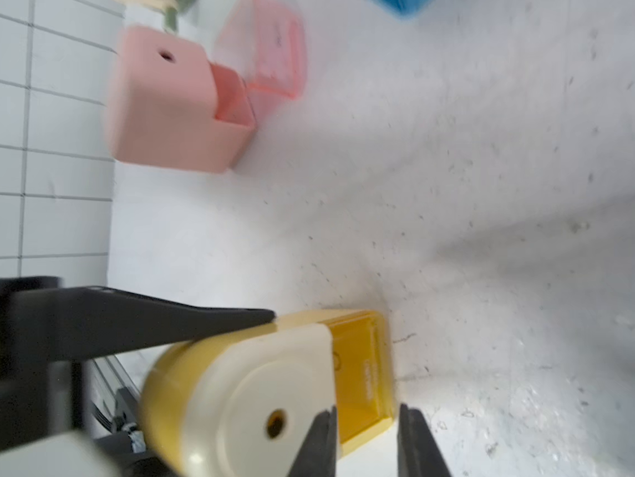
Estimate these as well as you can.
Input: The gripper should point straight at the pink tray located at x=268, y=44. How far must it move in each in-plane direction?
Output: Left by 5.8 cm; up by 7.5 cm
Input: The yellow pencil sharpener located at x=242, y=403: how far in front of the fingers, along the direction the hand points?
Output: 1.5 cm
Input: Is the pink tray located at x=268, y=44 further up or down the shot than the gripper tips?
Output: Up
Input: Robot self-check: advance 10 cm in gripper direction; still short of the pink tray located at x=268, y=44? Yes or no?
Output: Yes
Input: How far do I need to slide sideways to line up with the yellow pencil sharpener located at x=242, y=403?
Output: Left by 3.9 cm
